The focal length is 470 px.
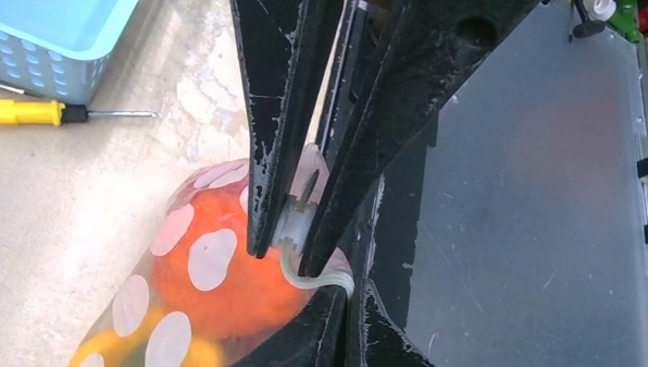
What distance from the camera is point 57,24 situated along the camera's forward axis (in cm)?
40.2

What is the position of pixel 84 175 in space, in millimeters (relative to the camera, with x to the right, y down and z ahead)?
(-178, -5, 372)

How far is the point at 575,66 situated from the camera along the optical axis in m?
0.71

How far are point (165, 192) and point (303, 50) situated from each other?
0.33 metres

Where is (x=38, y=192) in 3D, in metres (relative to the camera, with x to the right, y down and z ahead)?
(-0.202, 0.007, 0.356)

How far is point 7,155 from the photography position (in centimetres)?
35.6

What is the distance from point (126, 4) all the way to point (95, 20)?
98mm

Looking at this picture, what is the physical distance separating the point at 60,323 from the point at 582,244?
1.863 feet

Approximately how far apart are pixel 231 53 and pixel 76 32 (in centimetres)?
12.5

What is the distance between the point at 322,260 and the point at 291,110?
0.04 meters

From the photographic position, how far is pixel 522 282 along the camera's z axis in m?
0.51

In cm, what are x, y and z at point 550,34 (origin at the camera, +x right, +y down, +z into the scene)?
(35.5, -23.4, 70.9)

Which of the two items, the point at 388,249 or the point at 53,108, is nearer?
the point at 53,108

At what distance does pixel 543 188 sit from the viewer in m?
0.58

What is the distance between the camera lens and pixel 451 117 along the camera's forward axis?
0.55 meters

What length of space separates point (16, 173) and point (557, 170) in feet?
1.92

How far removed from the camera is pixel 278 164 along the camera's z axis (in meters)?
0.11

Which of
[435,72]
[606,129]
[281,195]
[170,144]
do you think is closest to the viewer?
[435,72]

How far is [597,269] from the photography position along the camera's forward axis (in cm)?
57.1

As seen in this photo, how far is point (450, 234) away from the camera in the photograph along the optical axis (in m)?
0.49

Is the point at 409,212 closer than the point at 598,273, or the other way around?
the point at 409,212

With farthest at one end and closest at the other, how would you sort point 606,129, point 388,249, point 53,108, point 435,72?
point 606,129 → point 388,249 → point 53,108 → point 435,72
